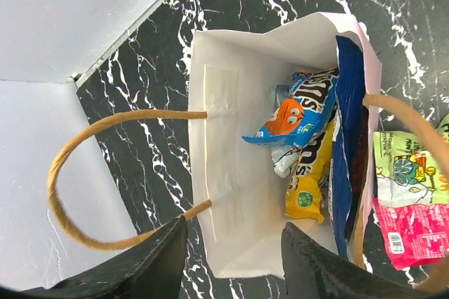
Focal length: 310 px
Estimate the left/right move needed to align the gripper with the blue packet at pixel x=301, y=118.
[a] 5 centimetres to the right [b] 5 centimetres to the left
a
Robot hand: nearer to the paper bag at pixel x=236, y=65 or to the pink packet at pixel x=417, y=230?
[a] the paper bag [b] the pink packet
a
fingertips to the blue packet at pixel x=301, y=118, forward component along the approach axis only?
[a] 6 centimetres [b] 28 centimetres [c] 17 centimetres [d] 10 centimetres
d
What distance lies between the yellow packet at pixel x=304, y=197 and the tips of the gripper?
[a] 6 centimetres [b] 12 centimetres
b
